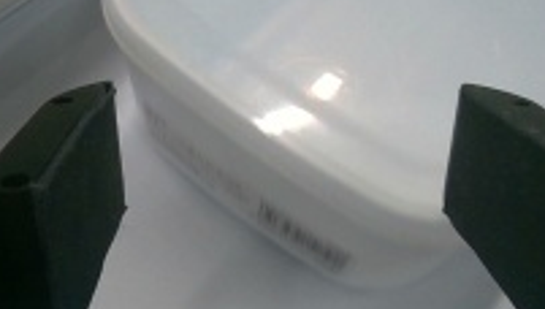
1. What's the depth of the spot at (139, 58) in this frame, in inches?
4.9
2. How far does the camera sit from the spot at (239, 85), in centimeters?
11.7
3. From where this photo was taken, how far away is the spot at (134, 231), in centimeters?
17.3
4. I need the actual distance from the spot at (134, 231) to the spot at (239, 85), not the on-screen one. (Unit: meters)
0.075
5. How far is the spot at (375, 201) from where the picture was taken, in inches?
4.4
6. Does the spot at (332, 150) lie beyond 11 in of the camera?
no
